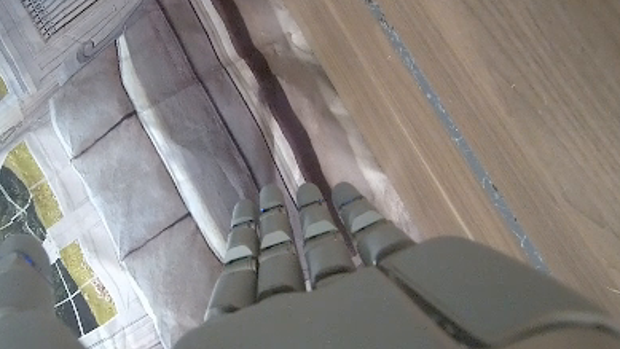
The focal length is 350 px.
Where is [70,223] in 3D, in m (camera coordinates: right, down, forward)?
(-0.420, 0.078, 0.552)

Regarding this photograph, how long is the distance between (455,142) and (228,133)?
1.149 ft

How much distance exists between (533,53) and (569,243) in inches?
5.16

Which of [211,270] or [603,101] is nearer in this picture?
[603,101]

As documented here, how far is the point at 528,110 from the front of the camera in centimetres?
26.0

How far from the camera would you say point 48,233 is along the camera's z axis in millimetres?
553

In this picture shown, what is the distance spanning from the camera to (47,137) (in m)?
0.56

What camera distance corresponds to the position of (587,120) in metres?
0.22

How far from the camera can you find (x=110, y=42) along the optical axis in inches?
24.13

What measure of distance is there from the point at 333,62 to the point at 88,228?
48.0 cm

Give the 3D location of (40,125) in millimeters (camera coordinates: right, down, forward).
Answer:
(-479, -84, 564)

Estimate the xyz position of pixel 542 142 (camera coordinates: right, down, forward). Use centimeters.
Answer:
(14.3, -1.7, 26.2)

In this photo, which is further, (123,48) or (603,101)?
(123,48)

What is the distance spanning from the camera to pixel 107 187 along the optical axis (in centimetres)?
55.8

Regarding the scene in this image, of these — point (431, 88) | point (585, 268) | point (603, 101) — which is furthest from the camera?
point (431, 88)

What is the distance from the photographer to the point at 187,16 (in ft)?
2.01

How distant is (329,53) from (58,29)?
561 mm

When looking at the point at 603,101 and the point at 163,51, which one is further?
the point at 163,51

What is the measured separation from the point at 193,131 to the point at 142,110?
0.09m

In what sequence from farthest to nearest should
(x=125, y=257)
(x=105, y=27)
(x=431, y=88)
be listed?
(x=105, y=27) → (x=125, y=257) → (x=431, y=88)

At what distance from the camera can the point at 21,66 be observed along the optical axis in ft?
2.16

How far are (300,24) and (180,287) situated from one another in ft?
1.48

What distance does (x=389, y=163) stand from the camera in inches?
22.28
